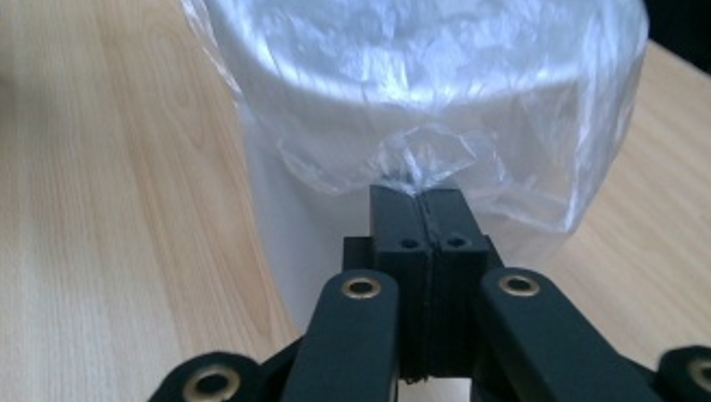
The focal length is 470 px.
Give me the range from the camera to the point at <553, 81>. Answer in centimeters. 11.5
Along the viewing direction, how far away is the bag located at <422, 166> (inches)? 4.4
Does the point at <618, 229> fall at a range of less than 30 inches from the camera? Yep.
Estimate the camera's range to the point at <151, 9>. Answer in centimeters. 42.9
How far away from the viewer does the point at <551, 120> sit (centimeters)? 12.5
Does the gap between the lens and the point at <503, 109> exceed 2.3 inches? Yep.
